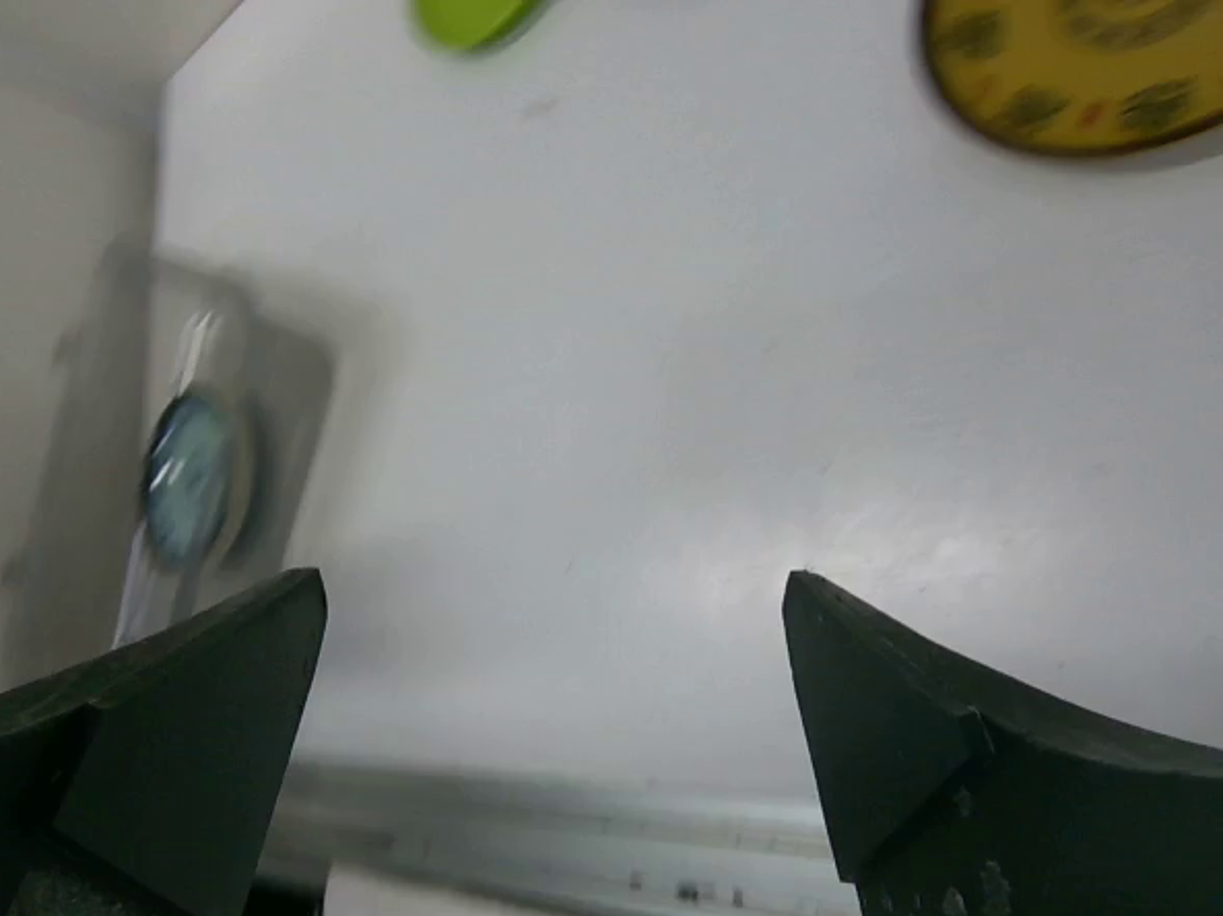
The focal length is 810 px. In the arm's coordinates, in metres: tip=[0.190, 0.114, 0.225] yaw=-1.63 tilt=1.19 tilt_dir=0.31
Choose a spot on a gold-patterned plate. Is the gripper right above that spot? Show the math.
Gold-patterned plate: at (1054, 77)
Where the gripper would land: (943, 613)
Gap right in the image ≈ 0.057 m
Gap up in the image ≈ 0.195 m
Image right, in the arm's axes = (cos(yaw), sin(yaw)) = (cos(-1.63), sin(-1.63)) = (-0.059, -0.998)
Image up, in the arm's axes = (-sin(yaw), cos(yaw)) = (0.998, -0.059)
Move = gap right × image right + gap up × image up = 0.057 × (-0.059, -0.998) + 0.195 × (0.998, -0.059) = (0.191, -0.068) m
Target = tip + move = (0.190, 0.114) + (0.191, -0.068) = (0.381, 0.046) m
Length of the move = √(0.191² + (-0.068)²) = 0.203 m
Lined up (within 0.02 m)? 0.203 ≥ 0.02, so no
